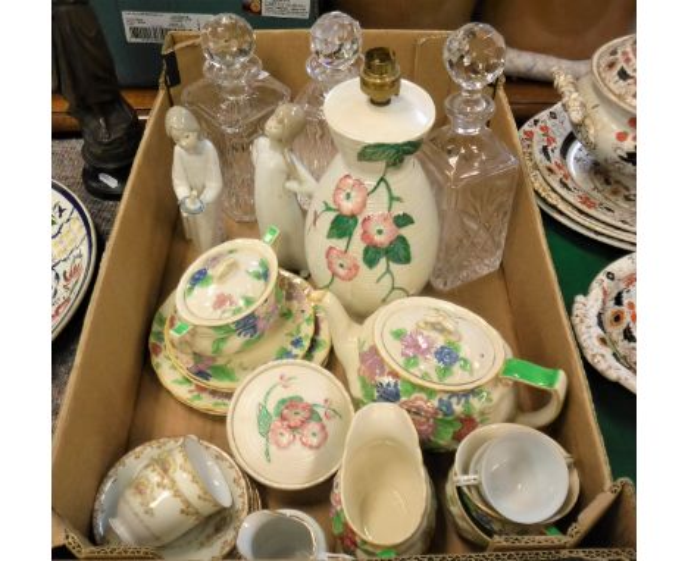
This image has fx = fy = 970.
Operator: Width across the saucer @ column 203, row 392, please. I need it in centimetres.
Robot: Probably around 17.2 cm.
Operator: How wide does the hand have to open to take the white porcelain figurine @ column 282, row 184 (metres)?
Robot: Looks like 0.058 m.
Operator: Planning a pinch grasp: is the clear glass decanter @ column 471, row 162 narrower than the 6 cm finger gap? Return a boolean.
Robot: false
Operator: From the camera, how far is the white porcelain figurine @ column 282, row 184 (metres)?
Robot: 0.967 m, roughly.
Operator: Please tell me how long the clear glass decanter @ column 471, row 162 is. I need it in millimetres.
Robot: It's 257 mm long.
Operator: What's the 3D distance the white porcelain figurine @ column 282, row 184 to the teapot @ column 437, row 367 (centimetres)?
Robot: They're about 26.1 cm apart.
